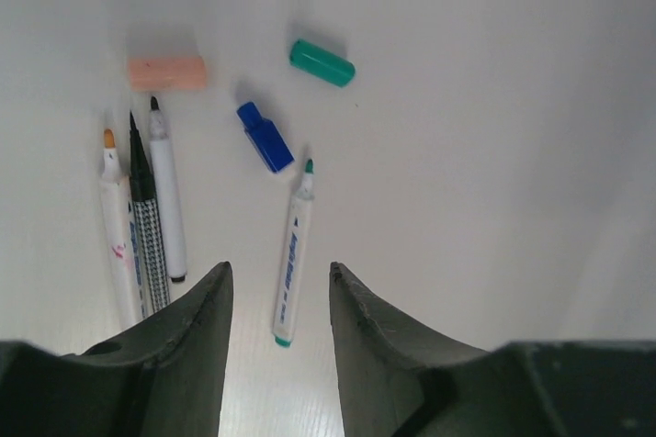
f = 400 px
<question>Quick sanity check: is the white teal-tipped pen @ column 284, row 320 closer than 200 millimeters to the end effector tips? Reply YES or NO.</question>
<answer>YES</answer>
<question>Current distance from fingertips to the blue cap @ column 262, row 132?</question>
<answer>About 66 millimeters</answer>
